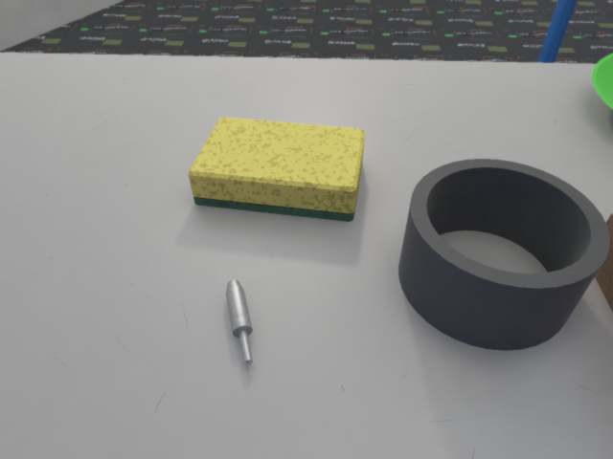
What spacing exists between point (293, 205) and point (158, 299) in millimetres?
97

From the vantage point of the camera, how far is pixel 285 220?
303 millimetres

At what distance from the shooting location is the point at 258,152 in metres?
0.31

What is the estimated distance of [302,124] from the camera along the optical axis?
0.33 meters

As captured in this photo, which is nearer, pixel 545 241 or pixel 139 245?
pixel 545 241

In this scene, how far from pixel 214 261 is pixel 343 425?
4.67 inches

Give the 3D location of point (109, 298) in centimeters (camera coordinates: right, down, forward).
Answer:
(-10.6, 3.7, 25.9)

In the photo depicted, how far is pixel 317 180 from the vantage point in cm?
28.8

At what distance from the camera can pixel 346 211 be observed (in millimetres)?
294

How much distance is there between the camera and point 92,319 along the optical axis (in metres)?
0.25

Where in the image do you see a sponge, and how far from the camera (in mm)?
(280, 168), 296 mm

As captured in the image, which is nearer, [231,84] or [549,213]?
[549,213]

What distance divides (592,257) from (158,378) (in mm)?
204

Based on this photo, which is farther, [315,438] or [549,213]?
[549,213]

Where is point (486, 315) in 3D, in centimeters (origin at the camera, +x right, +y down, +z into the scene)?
(8.1, 3.9, 21.9)

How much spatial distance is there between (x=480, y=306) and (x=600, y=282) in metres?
0.09

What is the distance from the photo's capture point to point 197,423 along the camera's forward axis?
8.26 inches

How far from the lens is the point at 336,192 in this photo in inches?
11.23
